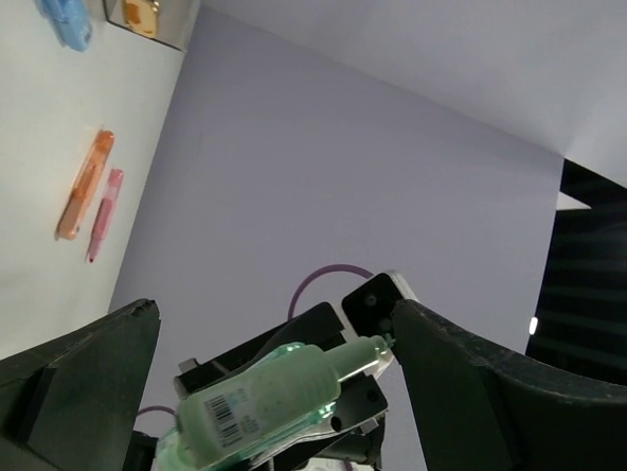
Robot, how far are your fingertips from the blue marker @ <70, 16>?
The gap is 22.8 cm.
